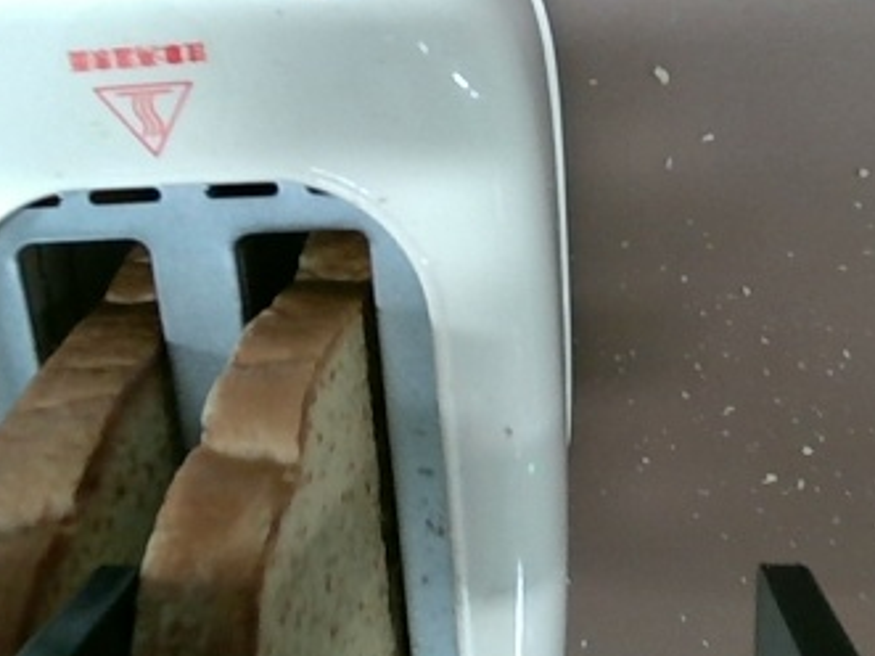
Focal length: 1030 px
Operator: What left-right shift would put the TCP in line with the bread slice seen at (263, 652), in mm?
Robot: left by 25
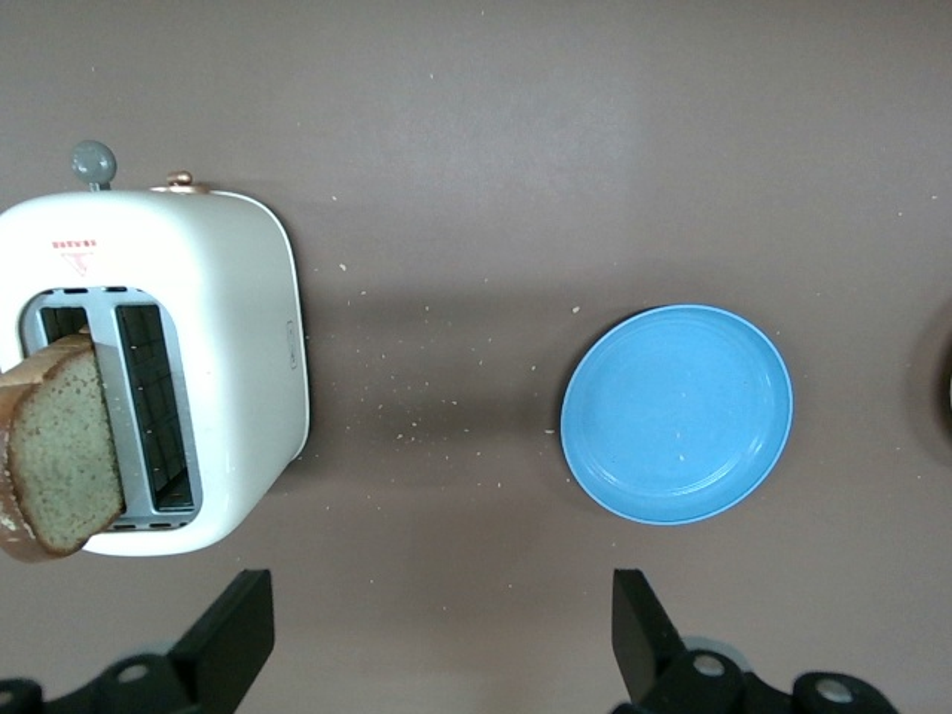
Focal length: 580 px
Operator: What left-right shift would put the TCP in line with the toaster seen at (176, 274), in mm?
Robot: left by 157
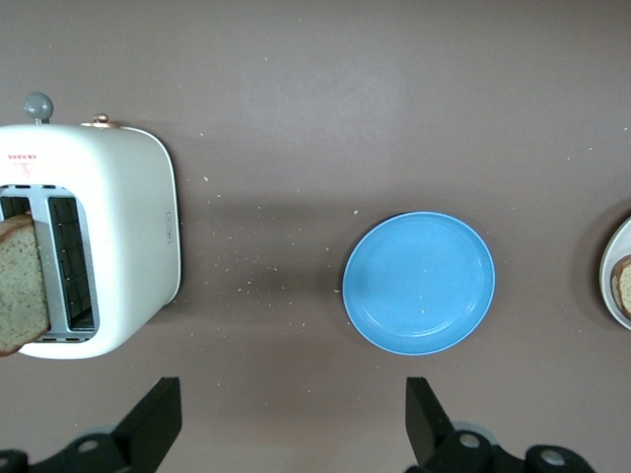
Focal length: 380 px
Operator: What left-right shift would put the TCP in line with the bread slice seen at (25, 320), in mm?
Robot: left by 248
